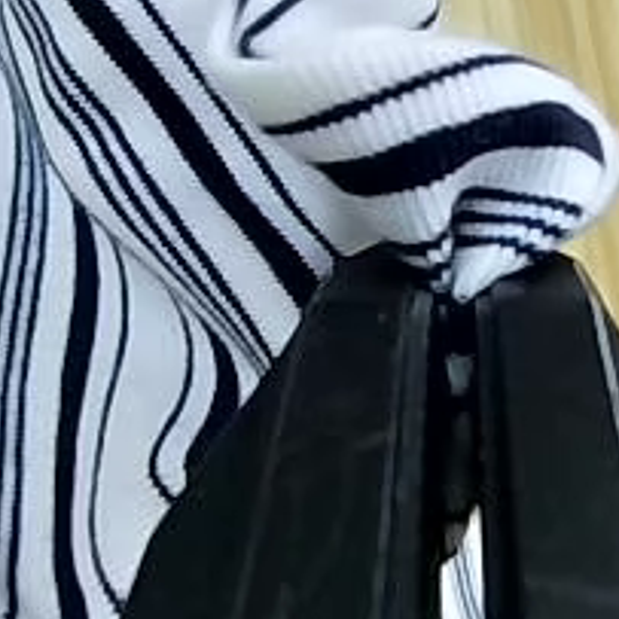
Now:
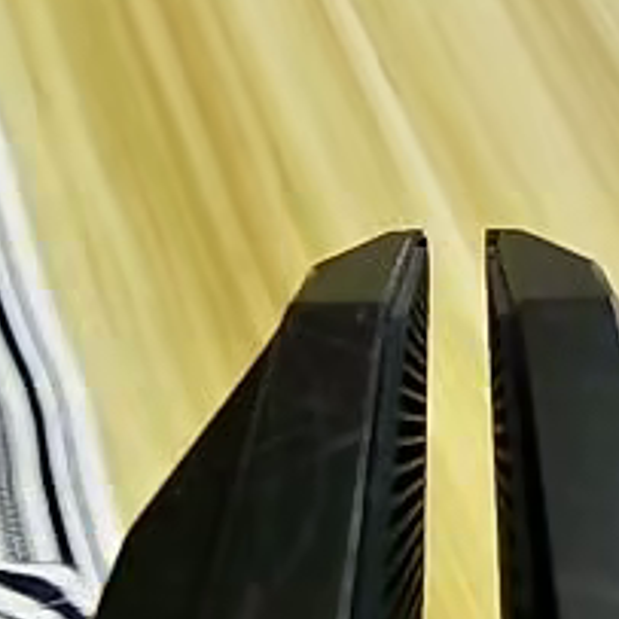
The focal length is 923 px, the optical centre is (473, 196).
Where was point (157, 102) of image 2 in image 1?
out of view
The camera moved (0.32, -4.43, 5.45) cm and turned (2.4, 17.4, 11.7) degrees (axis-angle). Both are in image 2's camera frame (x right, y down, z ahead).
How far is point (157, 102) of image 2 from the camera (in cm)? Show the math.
Same point in image 1: out of view, so can't triangulate
Estimated depth ≈ 26.3 cm
